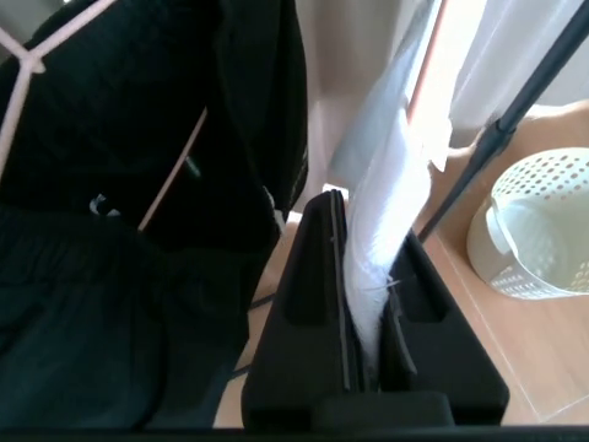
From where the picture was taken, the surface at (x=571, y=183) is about 1058 mm away.
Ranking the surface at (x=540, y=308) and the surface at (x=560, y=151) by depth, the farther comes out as the surface at (x=540, y=308).
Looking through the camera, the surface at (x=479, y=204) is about 1283 mm away.
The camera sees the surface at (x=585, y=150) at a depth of 958 mm.
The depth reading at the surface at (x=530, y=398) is 1080 mm.
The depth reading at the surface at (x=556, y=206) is 1125 mm.
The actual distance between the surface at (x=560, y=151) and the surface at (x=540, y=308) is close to 492 mm.
